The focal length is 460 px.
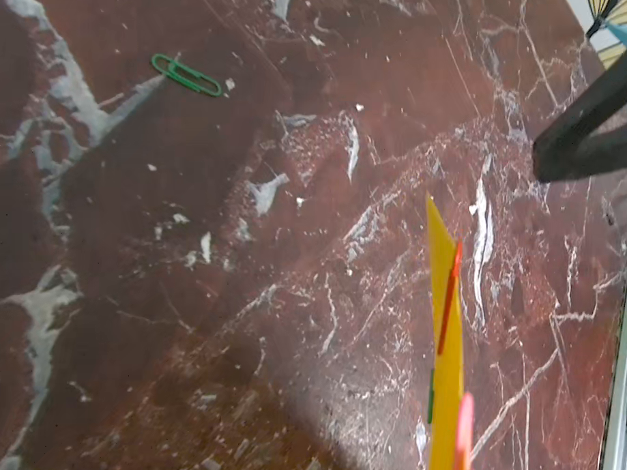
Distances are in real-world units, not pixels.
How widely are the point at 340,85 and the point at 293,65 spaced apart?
0.029m

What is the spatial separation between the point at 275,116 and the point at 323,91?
37 mm

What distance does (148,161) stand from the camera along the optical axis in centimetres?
21.7

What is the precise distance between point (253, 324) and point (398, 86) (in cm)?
17.6

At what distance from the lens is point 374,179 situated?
27.2cm

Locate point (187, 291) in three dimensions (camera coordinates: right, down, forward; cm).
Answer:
(-4.8, 2.2, 20.8)

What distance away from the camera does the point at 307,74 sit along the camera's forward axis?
271mm

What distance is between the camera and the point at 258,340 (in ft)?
0.703

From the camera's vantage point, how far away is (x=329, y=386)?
222 millimetres

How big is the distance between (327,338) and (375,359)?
0.030 metres

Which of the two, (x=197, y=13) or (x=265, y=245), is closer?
(x=265, y=245)

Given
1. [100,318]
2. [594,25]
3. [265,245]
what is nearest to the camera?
[100,318]

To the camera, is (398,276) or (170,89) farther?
(398,276)

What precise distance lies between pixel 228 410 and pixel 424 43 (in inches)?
10.39

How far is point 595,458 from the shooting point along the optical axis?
29.9 centimetres

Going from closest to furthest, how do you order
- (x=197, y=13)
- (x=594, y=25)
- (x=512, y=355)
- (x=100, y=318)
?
(x=100, y=318) < (x=197, y=13) < (x=512, y=355) < (x=594, y=25)

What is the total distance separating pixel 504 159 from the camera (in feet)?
1.135

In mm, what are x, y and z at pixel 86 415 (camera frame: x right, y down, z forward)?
(-73, 58, 181)

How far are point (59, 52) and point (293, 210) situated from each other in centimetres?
10.2

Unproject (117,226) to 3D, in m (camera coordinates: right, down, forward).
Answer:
(-0.070, -0.002, 0.204)

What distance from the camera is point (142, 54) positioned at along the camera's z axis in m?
0.230

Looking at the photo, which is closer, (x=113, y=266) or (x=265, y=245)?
(x=113, y=266)

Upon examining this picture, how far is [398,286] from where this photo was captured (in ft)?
0.847
